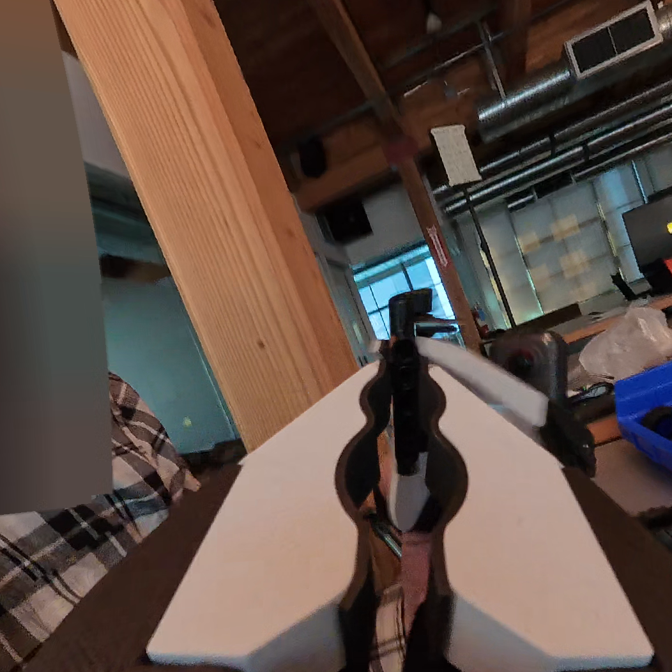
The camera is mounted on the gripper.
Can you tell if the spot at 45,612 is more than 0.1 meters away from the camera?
yes
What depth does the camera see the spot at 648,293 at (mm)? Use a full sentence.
Looking through the camera, the spot at 648,293 is about 4671 millimeters away.
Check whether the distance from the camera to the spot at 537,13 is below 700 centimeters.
yes
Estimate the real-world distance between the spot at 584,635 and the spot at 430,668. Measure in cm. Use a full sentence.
In the real scene, the spot at 584,635 and the spot at 430,668 are separated by 19.9 centimeters, point to point.
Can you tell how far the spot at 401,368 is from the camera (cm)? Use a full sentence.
The distance from the camera to the spot at 401,368 is 14.1 centimeters.
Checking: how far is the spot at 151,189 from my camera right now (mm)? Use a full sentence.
The range from the camera to the spot at 151,189 is 848 millimeters.
